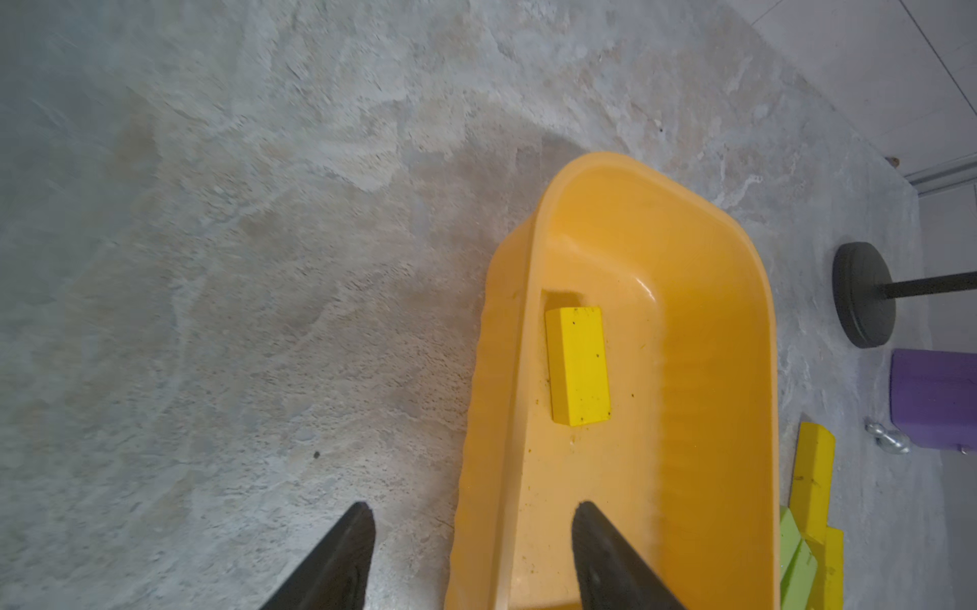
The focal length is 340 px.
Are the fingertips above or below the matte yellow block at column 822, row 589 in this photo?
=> above
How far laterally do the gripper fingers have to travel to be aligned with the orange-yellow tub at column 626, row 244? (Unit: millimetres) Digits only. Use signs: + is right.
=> 93
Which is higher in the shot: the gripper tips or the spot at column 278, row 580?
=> the gripper tips
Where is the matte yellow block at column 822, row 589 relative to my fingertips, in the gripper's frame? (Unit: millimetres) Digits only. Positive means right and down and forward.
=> 274, 210, 87
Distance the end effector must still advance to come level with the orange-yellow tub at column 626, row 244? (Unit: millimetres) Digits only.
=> 145
